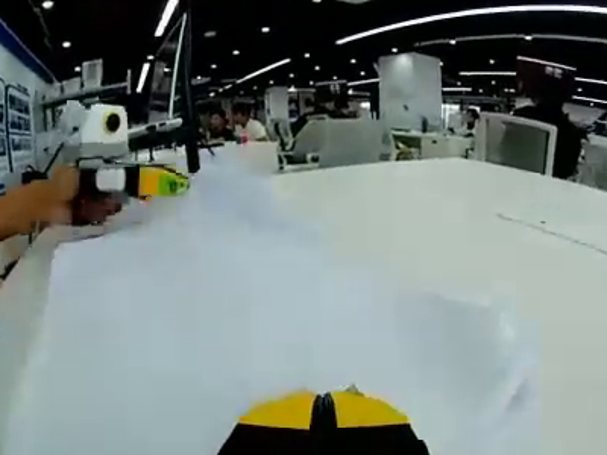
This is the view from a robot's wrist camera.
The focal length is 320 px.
(1) Which sits closer to the camera, the point at [462, 408] or the point at [346, 191], in this frame?
Solution: point at [462, 408]
(2) In this picture, how far from the camera is the point at [487, 175]? [mm]
Solution: 682
(3) Along the optical axis, what's the offset from the point at [509, 366] to the point at [178, 270]? [mm]
Solution: 127
(4) Determine the distance from the point at [462, 408] to the point at [82, 294]. [mm]
Solution: 264
